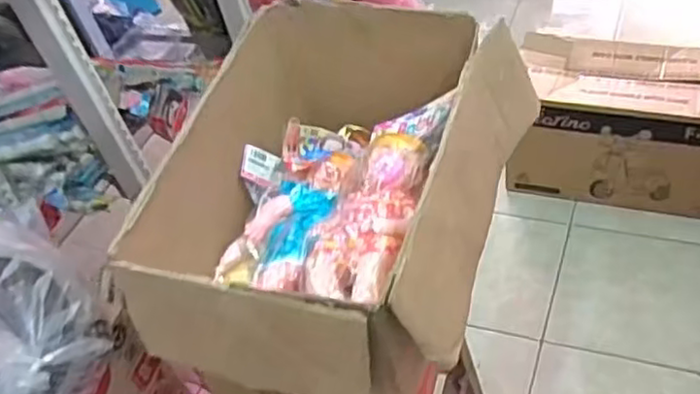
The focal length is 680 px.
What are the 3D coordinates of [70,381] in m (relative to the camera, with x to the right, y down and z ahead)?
(-0.315, 0.212, 0.799)

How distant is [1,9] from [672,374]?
4.899 ft

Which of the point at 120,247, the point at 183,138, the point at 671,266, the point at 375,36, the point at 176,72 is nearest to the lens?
the point at 120,247

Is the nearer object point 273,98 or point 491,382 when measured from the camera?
point 273,98

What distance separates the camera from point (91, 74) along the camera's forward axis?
3.980ft

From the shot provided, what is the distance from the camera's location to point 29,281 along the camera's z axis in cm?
75.2

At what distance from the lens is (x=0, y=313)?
724mm

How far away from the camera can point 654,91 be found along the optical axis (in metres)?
1.609

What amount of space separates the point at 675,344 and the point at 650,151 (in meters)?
0.473

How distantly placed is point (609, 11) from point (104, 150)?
2.082 meters

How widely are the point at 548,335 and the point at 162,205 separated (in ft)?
3.656

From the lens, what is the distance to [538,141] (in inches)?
69.52

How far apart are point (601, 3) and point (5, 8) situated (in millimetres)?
2213

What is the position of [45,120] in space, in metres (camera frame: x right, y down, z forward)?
(-0.548, -0.134, 1.325)

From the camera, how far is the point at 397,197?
82.5 cm

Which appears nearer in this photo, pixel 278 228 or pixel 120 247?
pixel 120 247

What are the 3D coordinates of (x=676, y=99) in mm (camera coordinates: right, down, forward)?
(772, -232, 1569)

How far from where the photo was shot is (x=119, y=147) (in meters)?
1.303

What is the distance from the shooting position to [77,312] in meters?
0.783

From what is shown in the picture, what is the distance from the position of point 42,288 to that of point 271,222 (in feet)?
0.843

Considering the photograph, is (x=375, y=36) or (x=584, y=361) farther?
(x=584, y=361)

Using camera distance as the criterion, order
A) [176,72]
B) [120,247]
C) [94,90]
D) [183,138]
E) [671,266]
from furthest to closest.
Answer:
[671,266]
[176,72]
[94,90]
[183,138]
[120,247]

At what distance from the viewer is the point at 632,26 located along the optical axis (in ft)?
8.376
